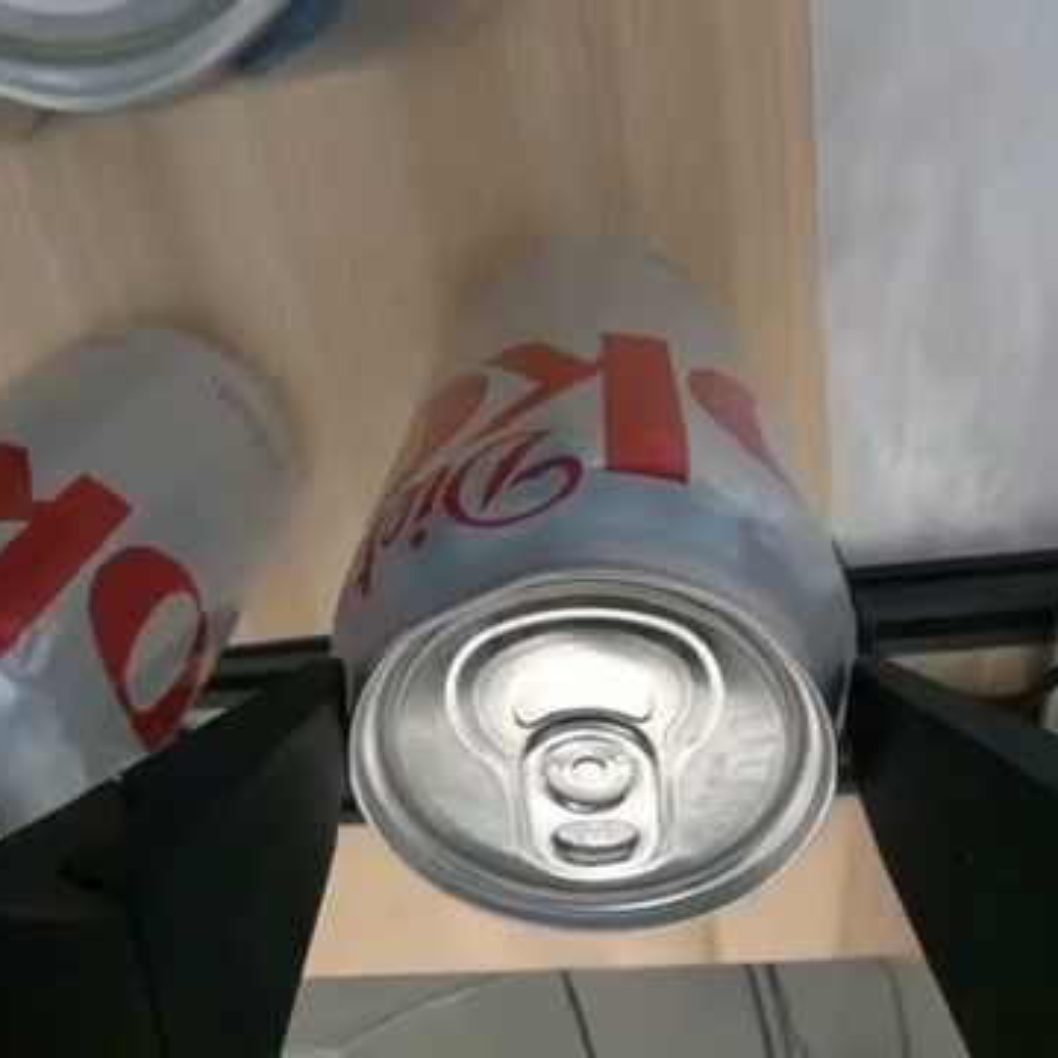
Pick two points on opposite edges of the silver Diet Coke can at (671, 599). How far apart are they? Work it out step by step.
True size ≈ 5.6 cm
Edges: (356, 555), (854, 626)
Apparent size = sqrt((854 - 356)^2 + (626 - 555)^2) = 503 px
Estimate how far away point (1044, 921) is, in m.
0.073
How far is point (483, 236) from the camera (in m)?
0.185
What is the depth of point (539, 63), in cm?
17.0
